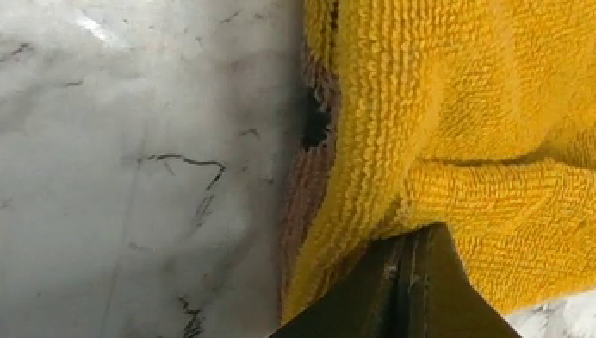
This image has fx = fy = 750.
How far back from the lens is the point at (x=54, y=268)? 0.110 m.
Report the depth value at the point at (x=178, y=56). 0.109 m.
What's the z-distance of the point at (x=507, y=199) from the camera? 0.152 m.
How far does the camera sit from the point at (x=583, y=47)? 0.158 m.
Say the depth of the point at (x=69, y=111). 0.102 m.
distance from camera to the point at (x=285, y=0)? 0.118 m.
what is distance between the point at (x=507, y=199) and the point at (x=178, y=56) 0.077 m.
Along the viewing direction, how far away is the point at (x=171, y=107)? 0.112 m.
